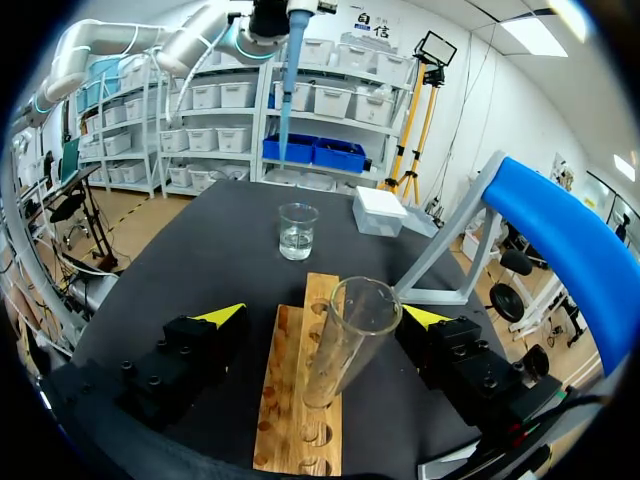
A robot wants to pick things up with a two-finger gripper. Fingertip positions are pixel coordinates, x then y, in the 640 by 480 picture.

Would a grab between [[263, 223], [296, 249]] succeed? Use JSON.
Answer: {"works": false, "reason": "slips"}

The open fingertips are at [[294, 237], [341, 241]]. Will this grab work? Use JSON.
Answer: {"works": false, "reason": "finger_hits_object"}

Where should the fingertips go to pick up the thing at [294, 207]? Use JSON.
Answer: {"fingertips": [[271, 224], [322, 229]]}

